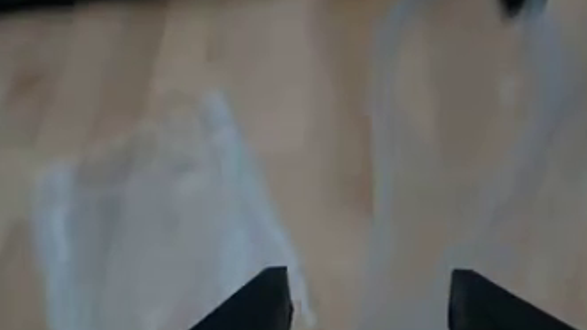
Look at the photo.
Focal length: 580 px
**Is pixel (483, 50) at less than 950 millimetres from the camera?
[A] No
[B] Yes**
[B] Yes

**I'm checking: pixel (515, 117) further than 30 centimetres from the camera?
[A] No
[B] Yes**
[B] Yes

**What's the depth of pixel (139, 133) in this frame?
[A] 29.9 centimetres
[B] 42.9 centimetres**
[B] 42.9 centimetres

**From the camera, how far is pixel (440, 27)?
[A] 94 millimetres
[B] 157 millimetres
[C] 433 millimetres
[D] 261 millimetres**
[C] 433 millimetres

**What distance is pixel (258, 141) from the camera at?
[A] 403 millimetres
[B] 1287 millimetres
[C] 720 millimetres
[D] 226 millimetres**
[A] 403 millimetres

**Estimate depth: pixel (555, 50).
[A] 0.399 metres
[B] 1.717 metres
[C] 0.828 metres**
[A] 0.399 metres

